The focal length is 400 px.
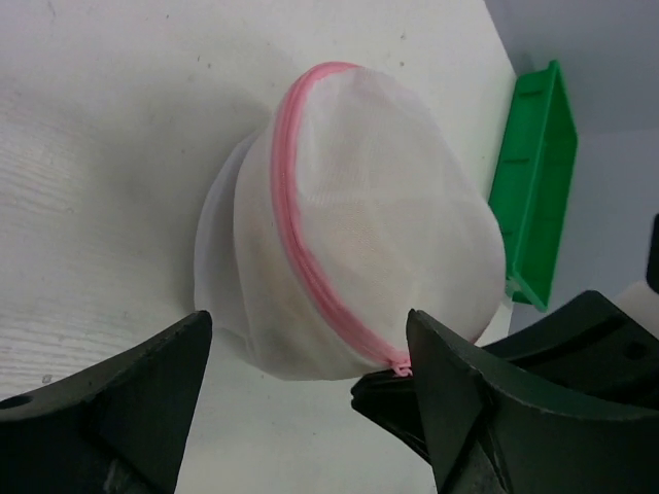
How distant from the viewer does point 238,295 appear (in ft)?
0.887

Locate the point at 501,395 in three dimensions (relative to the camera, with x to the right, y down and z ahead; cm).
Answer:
(3.1, 2.7, 7.3)

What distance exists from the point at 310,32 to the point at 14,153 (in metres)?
0.224

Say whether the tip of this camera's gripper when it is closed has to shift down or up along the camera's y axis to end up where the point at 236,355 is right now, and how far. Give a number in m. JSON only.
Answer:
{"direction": "down", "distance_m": 0.051}

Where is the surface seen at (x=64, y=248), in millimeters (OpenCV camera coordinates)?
(-138, -1, 201)

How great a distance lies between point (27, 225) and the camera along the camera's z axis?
0.189 meters

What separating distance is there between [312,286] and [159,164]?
5.35 inches

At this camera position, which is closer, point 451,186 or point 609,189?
point 451,186

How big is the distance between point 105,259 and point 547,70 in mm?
705

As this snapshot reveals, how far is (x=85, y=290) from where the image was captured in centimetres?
21.0

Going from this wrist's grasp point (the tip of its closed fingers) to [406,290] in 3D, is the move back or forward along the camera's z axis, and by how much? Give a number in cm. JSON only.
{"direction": "forward", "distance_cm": 3.9}

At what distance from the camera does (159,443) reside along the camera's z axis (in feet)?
0.327

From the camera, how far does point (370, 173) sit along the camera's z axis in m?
0.188

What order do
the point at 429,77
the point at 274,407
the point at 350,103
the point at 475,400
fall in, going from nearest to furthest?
the point at 475,400, the point at 350,103, the point at 274,407, the point at 429,77

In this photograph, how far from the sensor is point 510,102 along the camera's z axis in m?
0.670

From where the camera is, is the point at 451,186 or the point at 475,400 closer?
the point at 475,400

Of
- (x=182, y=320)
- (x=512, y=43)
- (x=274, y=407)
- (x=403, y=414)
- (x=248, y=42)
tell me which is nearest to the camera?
(x=182, y=320)

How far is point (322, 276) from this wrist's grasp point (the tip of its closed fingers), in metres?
0.020

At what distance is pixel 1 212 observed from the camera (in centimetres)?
18.1

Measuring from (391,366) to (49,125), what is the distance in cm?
19.8

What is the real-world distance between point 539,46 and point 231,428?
71.5cm

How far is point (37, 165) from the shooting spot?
7.48 inches

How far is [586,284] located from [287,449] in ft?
2.239

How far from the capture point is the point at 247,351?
0.296 m

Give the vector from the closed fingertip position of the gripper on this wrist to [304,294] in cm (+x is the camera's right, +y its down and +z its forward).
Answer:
(-0.5, -0.6, 1.6)

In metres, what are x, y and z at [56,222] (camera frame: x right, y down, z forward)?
(-0.139, -0.014, 0.197)
